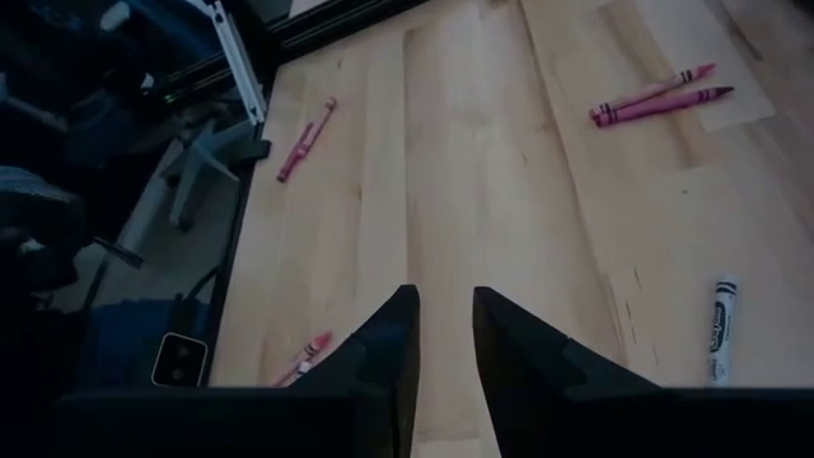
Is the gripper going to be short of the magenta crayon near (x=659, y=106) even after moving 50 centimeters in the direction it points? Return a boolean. False
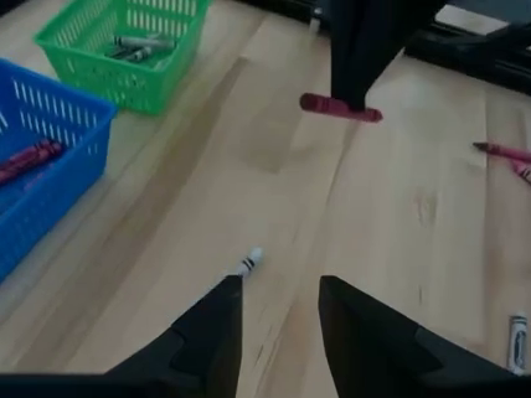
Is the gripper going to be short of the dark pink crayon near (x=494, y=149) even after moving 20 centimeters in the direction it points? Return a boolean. True
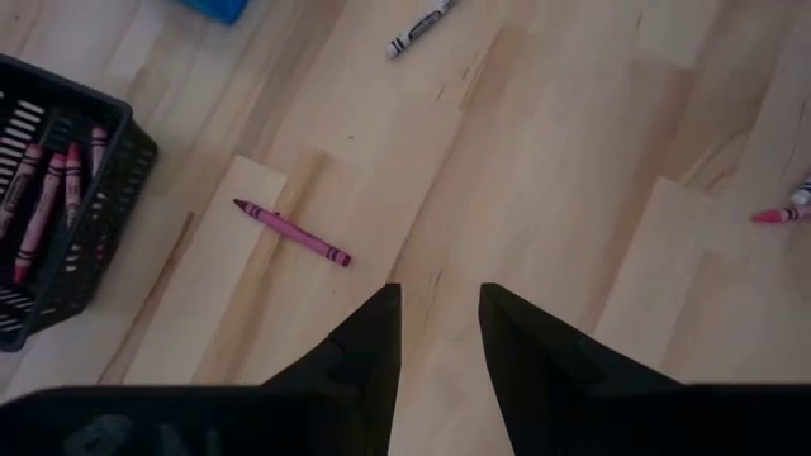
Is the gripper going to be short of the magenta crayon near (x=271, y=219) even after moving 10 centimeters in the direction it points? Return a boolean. True
